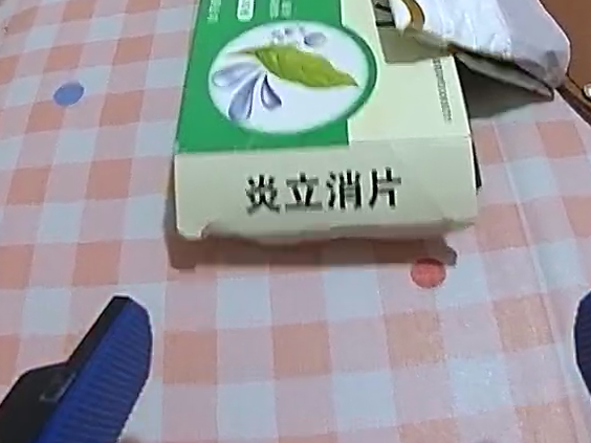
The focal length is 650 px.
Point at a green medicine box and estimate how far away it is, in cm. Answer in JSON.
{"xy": [320, 120], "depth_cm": 17.4}
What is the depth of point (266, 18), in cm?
20.2
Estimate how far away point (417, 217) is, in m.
0.17
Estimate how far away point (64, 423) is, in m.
0.08
